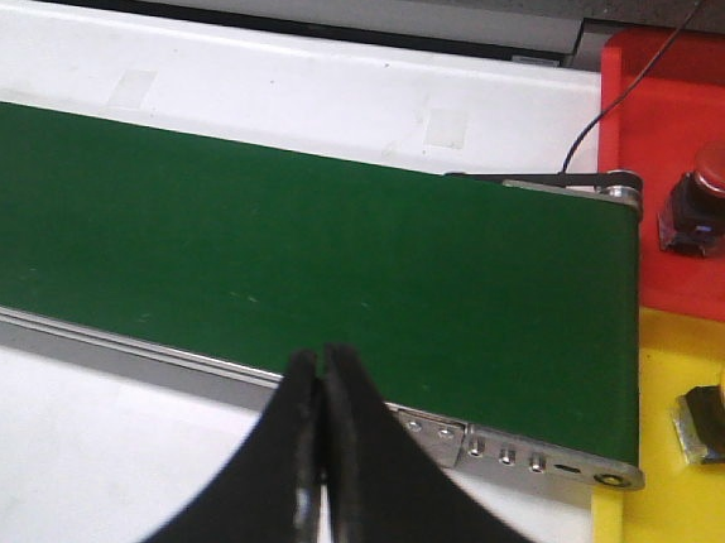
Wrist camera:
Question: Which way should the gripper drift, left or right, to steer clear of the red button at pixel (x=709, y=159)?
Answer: Left.

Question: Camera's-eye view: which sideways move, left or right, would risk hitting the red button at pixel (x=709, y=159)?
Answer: Right.

